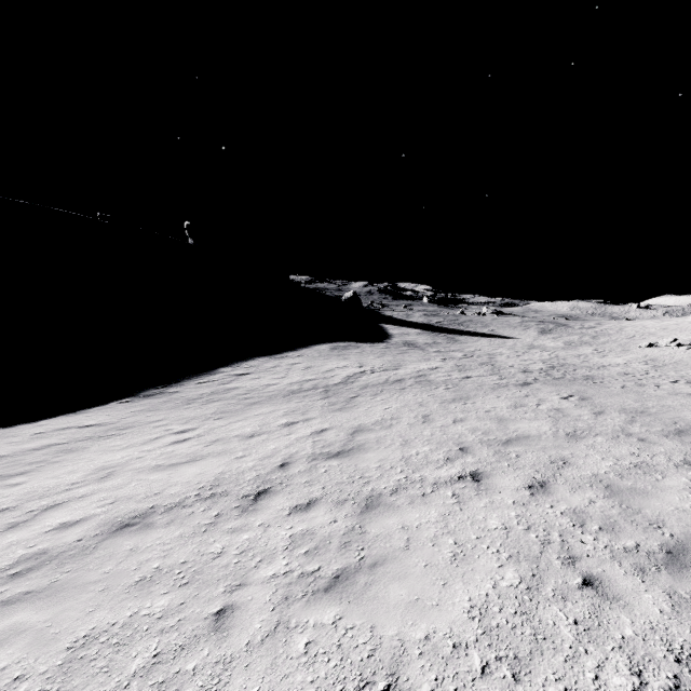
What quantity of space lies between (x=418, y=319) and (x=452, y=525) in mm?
52648

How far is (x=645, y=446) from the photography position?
25.1 feet

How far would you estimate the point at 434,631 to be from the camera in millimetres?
3445

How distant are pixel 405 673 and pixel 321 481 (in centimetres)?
415

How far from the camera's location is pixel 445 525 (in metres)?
5.23

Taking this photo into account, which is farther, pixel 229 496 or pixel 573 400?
pixel 573 400

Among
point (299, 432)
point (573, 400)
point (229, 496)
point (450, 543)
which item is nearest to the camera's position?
point (450, 543)

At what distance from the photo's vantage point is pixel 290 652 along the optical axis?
3.36m

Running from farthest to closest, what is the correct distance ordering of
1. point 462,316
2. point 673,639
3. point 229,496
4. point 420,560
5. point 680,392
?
point 462,316 → point 680,392 → point 229,496 → point 420,560 → point 673,639

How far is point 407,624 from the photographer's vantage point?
355 cm

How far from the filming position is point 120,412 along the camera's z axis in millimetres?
13789

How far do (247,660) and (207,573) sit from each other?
1.59 metres

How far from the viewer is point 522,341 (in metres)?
36.9

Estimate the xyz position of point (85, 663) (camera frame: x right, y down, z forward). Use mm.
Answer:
(-2557, 3131, 3402)

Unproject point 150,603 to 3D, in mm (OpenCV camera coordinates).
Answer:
(-2344, 3098, 4156)

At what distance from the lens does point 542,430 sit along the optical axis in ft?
29.6

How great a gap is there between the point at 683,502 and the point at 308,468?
21.6 feet

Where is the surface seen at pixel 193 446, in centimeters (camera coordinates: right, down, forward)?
(-429, 286, 978)

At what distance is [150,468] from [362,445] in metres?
5.22

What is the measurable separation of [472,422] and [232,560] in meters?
7.33

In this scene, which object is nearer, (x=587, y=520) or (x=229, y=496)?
(x=587, y=520)

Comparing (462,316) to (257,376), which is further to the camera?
(462,316)

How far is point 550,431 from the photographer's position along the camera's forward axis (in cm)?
891
